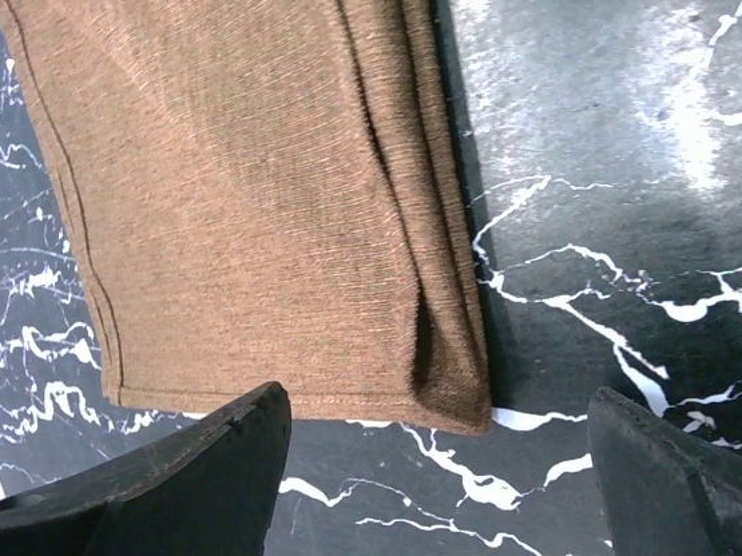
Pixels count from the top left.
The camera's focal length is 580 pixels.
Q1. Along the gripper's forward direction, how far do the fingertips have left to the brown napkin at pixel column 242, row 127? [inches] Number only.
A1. 3.7

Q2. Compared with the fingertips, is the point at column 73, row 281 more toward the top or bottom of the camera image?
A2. top

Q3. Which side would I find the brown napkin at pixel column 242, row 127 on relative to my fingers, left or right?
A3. left

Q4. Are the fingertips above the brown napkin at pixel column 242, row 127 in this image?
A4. no

